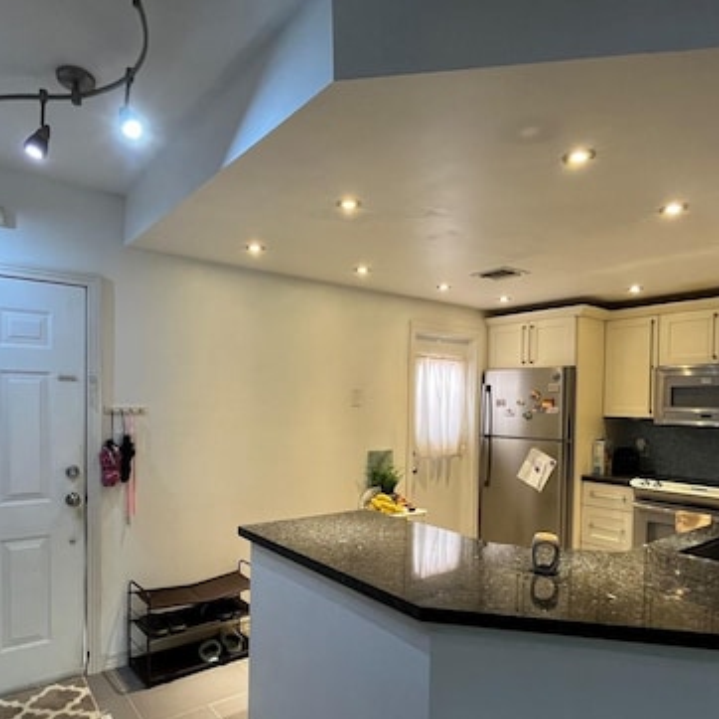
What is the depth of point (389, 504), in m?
3.502
